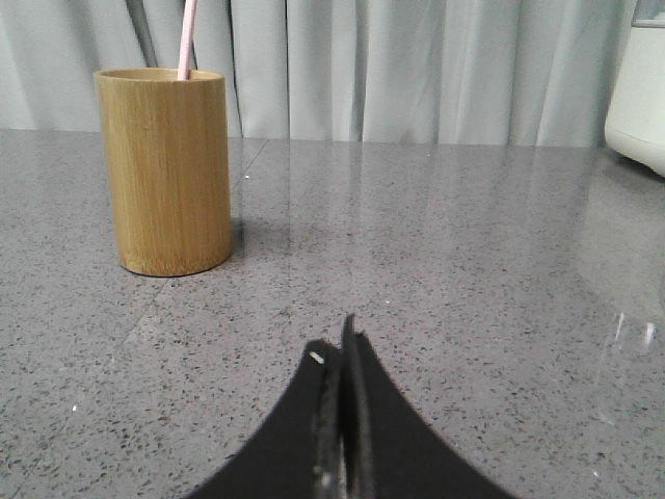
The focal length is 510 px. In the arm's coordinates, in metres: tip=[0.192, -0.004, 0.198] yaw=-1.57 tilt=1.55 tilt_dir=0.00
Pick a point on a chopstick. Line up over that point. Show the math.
Chopstick: at (187, 41)
Spot straight below the gripper: below the image
Gap right in the image: about -0.102 m
Gap up in the image: about 0.288 m
Image right, in the arm's axes = (cos(yaw), sin(yaw)) = (cos(-1.57), sin(-1.57)) = (0.001, -1.000)
Image up, in the arm's axes = (-sin(yaw), cos(yaw)) = (1.000, 0.001)
Move = gap right * image right + gap up * image up = -0.102 * (0.001, -1.000) + 0.288 * (1.000, 0.001) = (0.288, 0.102) m
Target = tip + move = (0.192, -0.004) + (0.288, 0.102) = (0.480, 0.098) m
Distance to move = sqrt(0.288^2 + 0.102^2) = 0.306 m
Lined up before the move (within 0.02 m)? 0.306 >= 0.02, so no
